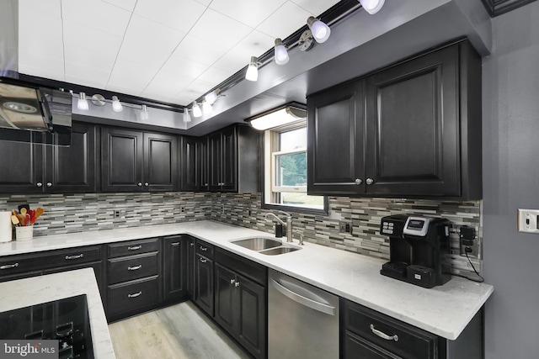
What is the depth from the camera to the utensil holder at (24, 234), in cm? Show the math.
Edges: (15, 232), (33, 232)
Real span across the line of sight ≈ 17.9 cm
Span in the image = 33 − 15 = 18 px
Focal length ≈ 260 px
Distance = focal length × real span / span in the image = 260 × 17.9 / 18 = 258.6 cm
